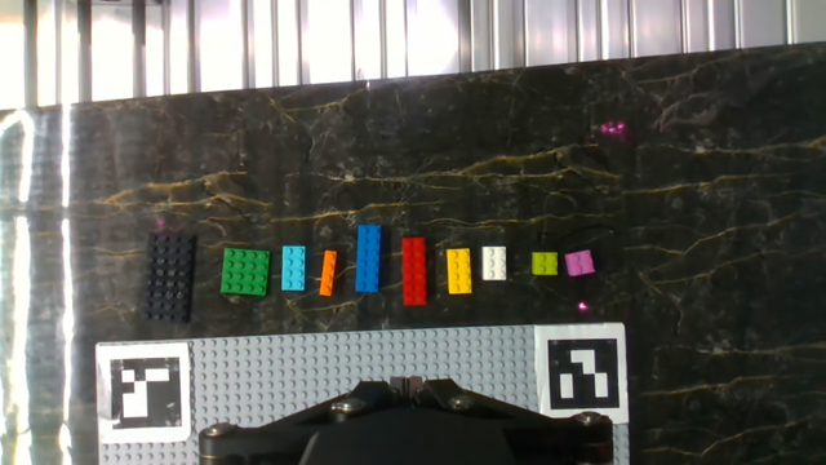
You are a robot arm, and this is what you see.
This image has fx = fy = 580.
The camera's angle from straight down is 1°.
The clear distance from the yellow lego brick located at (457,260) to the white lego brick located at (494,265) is 1 cm.
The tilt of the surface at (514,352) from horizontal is 1°.
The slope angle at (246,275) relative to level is 2°.
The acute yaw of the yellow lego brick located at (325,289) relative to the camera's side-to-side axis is 83°.
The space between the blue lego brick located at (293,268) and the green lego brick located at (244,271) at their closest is 1 cm.
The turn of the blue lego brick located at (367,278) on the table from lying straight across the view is 86°.
